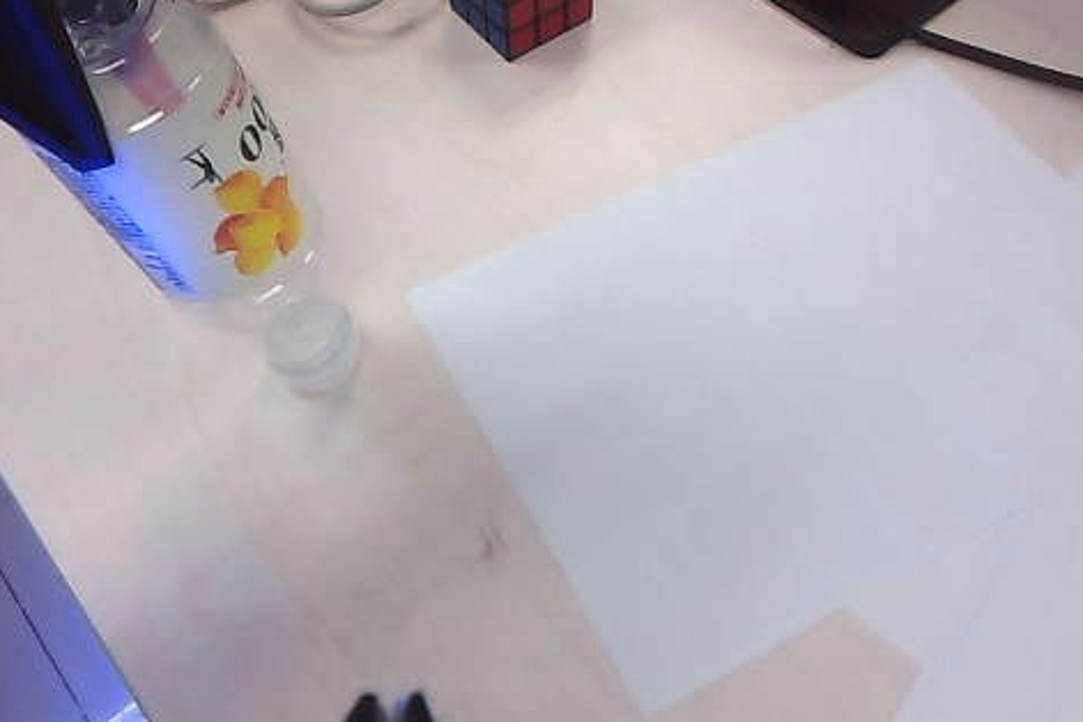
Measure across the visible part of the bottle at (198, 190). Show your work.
Physical size ≈ 6.4 cm
Opposite edges: (122, 245), (281, 131)
Size in pixels = sqrt((281 - 122)^2 + (245 - 131)^2) = 196 px
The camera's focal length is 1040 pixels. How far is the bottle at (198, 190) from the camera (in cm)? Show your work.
Distance = focal length * physical size / size in pixels = 1040 * 6.4 / 196 = 34.0 cm
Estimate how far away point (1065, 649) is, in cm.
37.7
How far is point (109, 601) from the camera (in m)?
0.411
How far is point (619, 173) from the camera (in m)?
0.517
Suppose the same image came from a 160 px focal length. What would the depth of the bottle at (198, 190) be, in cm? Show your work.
Distance = focal length * physical size / size in pixels = 160 * 6.4 / 196 = 5.2 cm
